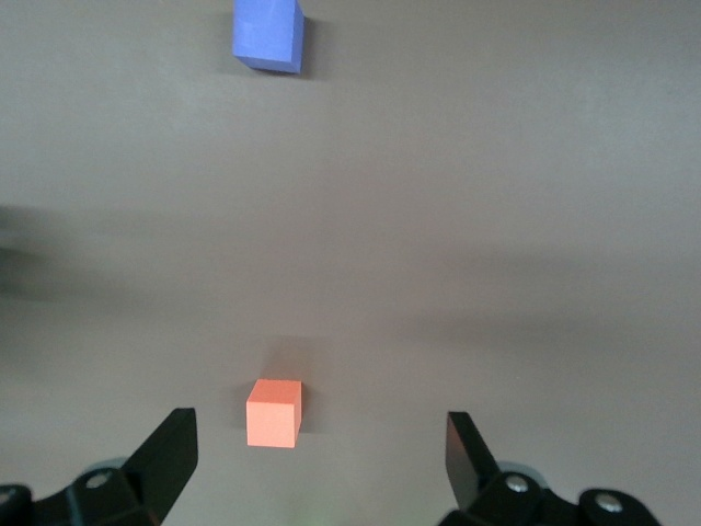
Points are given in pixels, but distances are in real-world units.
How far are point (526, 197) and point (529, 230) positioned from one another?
4.1 centimetres

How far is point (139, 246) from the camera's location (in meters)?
0.537

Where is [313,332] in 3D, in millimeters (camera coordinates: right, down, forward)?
(-52, 90, 562)

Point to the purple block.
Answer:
[265,34]

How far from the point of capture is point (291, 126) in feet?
1.630

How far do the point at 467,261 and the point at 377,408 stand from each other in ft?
0.780

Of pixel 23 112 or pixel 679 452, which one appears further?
pixel 679 452

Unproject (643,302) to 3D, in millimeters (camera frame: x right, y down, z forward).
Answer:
(374, 49, 541)

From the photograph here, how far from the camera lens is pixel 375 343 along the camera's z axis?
1.849ft

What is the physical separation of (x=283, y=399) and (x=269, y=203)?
0.248m

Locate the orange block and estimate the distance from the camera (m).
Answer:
(273, 412), 0.531 m

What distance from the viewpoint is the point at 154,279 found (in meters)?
0.548

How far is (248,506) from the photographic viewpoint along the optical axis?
0.637m

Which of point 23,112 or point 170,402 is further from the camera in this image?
point 170,402

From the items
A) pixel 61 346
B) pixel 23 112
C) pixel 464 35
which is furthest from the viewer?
pixel 61 346

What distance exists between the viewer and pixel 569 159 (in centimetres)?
49.9

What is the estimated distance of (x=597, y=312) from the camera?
546 millimetres

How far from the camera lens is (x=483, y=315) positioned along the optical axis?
0.550 meters

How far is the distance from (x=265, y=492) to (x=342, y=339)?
10.90 inches
